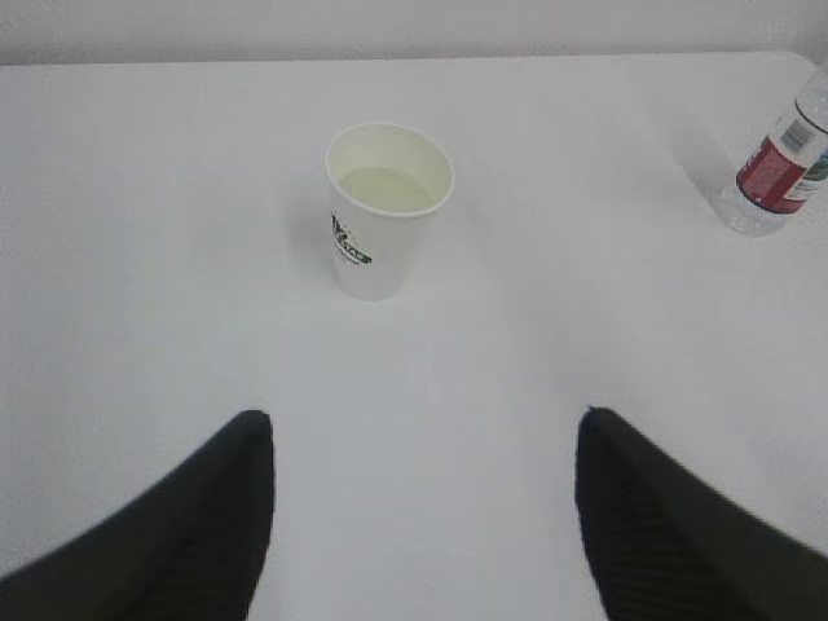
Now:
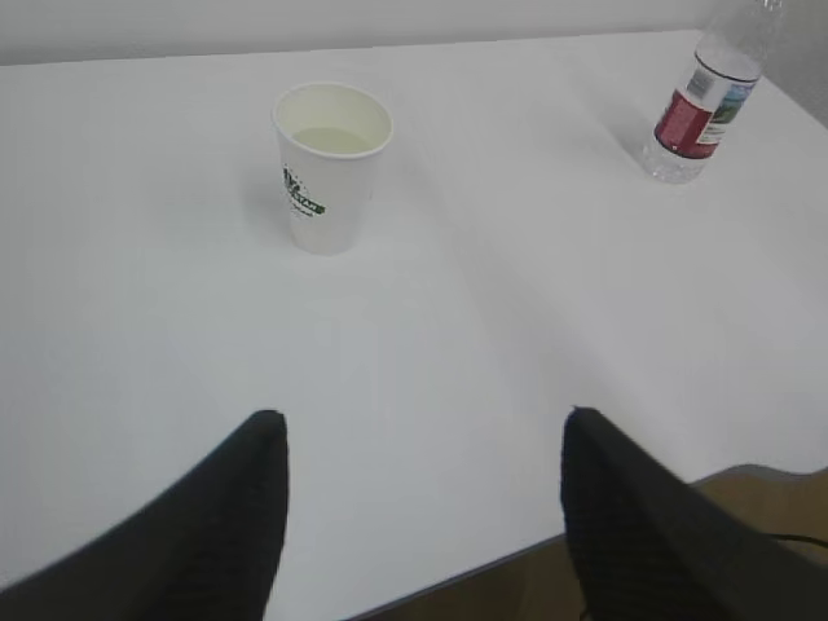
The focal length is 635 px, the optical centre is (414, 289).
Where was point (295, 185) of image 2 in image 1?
[343, 233]
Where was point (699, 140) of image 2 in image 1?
[787, 195]
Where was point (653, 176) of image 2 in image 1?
[730, 227]
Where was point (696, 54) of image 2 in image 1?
[796, 104]
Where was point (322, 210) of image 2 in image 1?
[369, 260]
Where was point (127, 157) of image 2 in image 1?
[172, 175]
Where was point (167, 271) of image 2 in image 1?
[203, 308]
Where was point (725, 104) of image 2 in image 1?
[822, 161]
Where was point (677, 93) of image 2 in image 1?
[768, 141]
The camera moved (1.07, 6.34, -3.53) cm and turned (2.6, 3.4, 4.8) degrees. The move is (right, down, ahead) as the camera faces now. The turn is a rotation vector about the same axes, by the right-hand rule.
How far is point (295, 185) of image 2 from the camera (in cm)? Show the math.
Match in image 1: (343, 233)
Lens distortion: small
Without the rotation = (343, 233) rotated by (-2.6, -3.4, -4.8) degrees = (302, 269)
Disparity in y = 269 − 185 = 84 px
Pixels from centre = 269 − 289 = -20 px
Depth = (focal length × move down − pixels from centre × move ahead) / disparity = (635 × 6.34 − (-20) × (-3.53)) / 84 = (4025.9 − 70.6) / 84 = 3955.3 / 84 = 47.1 cm
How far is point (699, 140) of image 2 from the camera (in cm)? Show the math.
Match in image 1: (787, 195)
Lens distortion: small
Without the rotation = (787, 195) rotated by (-2.6, -3.4, -4.8) degrees = (728, 199)
Disparity in y = 199 − 140 = 59 px
Pixels from centre = 199 − 289 = -90 px
Depth = (focal length × move down − pixels from centre × move ahead) / disparity = (635 × 6.34 − (-90) × (-3.53)) / 59 = (4025.9 − 317.7) / 59 = 3708.2 / 59 = 62.9 cm
